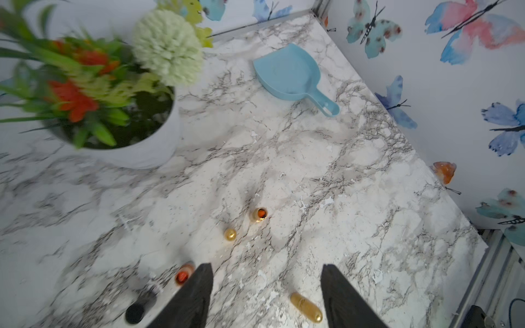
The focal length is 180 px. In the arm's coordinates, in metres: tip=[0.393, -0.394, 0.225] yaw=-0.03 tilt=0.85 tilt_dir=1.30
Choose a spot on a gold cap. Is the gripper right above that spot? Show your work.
Gold cap: pixel (230, 234)
Going straight down, the gripper lands at: (228, 250)
Offset right in the picture ≈ -0.002 m
Offset up in the picture ≈ 0.020 m
Picture right, in the arm's axes = (cos(yaw), sin(yaw)) = (cos(-0.03), sin(-0.03)) = (1.000, -0.030)
Picture up, in the arm's axes = (-sin(yaw), cos(yaw)) = (0.030, 1.000)
Move = offset right × picture right + offset up × picture up = -0.002 × (1.000, -0.030) + 0.020 × (0.030, 1.000) = (-0.001, 0.020) m
Target = tip + move = (0.393, -0.394) + (-0.001, 0.020) = (0.392, -0.374) m
Length of the move = √((-0.001)² + 0.020²) = 0.02002 m
Lined up (within 0.02 m)? 0.02002 ≥ 0.02, so no
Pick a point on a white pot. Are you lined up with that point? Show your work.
White pot: pixel (147, 151)
Going straight down, the gripper lands at: (228, 250)
Offset right in the picture ≈ -0.107 m
Offset up in the picture ≈ 0.103 m
Picture right, in the arm's axes = (cos(yaw), sin(yaw)) = (cos(-0.03), sin(-0.03)) = (1.000, -0.030)
Picture up, in the arm's axes = (-sin(yaw), cos(yaw)) = (0.030, 1.000)
Move = offset right × picture right + offset up × picture up = -0.107 × (1.000, -0.030) + 0.103 × (0.030, 1.000) = (-0.104, 0.106) m
Target = tip + move = (0.393, -0.394) + (-0.104, 0.106) = (0.289, -0.288) m
Length of the move = √((-0.104)² + 0.106²) = 0.148 m
Lined up (within 0.02 m)? 0.148 ≥ 0.02, so no
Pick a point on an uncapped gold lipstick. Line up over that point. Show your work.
Uncapped gold lipstick: pixel (259, 214)
Going straight down, the gripper lands at: (228, 250)
Offset right in the picture ≈ 0.040 m
Offset up in the picture ≈ 0.046 m
Picture right, in the arm's axes = (cos(yaw), sin(yaw)) = (cos(-0.03), sin(-0.03)) = (1.000, -0.030)
Picture up, in the arm's axes = (-sin(yaw), cos(yaw)) = (0.030, 1.000)
Move = offset right × picture right + offset up × picture up = 0.040 × (1.000, -0.030) + 0.046 × (0.030, 1.000) = (0.041, 0.045) m
Target = tip + move = (0.393, -0.394) + (0.041, 0.045) = (0.434, -0.349) m
Length of the move = √(0.041² + 0.045²) = 0.061 m
Lined up to begin with (within 0.02 m)? 0.061 ≥ 0.02, so no
